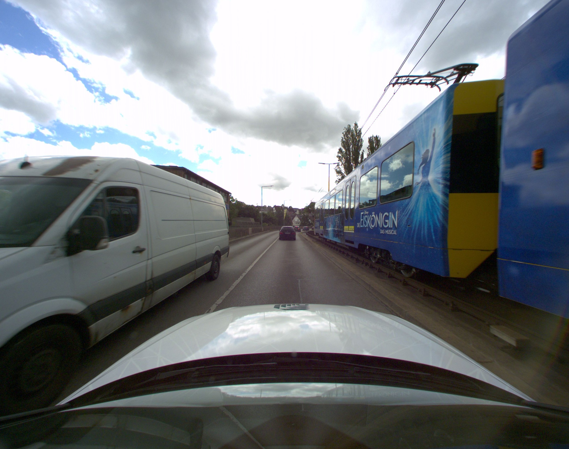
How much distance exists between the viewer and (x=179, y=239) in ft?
13.0

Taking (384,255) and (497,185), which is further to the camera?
(384,255)

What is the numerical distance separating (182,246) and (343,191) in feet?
23.8

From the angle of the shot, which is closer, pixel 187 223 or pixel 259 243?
pixel 187 223

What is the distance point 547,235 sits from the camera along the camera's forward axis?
6.35 feet

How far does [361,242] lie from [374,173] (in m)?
2.19

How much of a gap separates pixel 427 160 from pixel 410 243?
1543 mm

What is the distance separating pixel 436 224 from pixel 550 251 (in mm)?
1814

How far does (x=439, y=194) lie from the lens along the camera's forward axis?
144 inches

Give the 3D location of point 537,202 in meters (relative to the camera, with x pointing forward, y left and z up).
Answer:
(2.03, -2.37, 0.19)

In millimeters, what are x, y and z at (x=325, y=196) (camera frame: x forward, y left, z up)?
(14530, -2520, 1806)

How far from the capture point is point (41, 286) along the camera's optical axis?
75.1 inches

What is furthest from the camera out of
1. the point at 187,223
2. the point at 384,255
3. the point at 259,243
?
the point at 259,243

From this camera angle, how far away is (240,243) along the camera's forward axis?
57.2 ft

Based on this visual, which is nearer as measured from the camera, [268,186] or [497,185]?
[497,185]

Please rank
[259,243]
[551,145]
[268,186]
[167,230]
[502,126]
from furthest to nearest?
[268,186] > [259,243] > [167,230] > [502,126] > [551,145]

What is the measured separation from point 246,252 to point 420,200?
31.1 feet

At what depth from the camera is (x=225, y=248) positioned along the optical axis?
23.4ft

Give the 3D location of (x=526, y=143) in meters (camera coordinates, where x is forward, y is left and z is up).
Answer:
(2.15, -2.40, 0.80)

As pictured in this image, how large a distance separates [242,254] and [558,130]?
34.5 ft

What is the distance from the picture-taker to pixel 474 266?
2.72m

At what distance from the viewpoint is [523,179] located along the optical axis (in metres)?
2.15

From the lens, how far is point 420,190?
386cm
